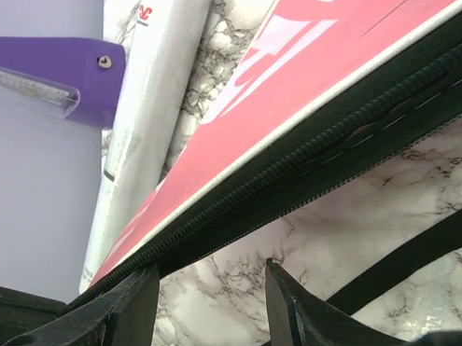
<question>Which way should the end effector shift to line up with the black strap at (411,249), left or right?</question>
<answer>Right.</answer>
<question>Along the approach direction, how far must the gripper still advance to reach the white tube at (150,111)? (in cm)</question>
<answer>25.6 centimeters.</answer>
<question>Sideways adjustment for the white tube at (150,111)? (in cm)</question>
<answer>7.1 centimeters left.</answer>
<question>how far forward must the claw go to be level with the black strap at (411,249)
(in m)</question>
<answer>0.051 meters.</answer>
